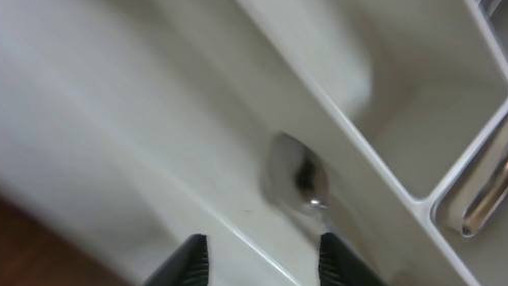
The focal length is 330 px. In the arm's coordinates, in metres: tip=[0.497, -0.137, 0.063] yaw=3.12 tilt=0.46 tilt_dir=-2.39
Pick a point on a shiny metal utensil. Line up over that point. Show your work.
Shiny metal utensil: at (480, 189)
Going straight down, the gripper lands at: (214, 181)
Error right in the picture ≈ 0.169 m
Error up in the picture ≈ -0.017 m
Picture right, in the arm's axes = (cos(yaw), sin(yaw)) = (cos(3.12), sin(3.12)) = (-1.000, 0.022)
Picture up, in the arm's axes = (-sin(yaw), cos(yaw)) = (-0.022, -1.000)
Move = error right × picture right + error up × picture up = 0.169 × (-1.000, 0.022) + (-0.017) × (-0.022, -1.000) = (-0.169, 0.021) m
Goal = tip + move = (0.497, -0.137) + (-0.169, 0.021) = (0.328, -0.116) m
Distance to move = √((-0.169)² + 0.021²) = 0.170 m
Already lined up (within 0.02 m)? 0.170 ≥ 0.02, so no
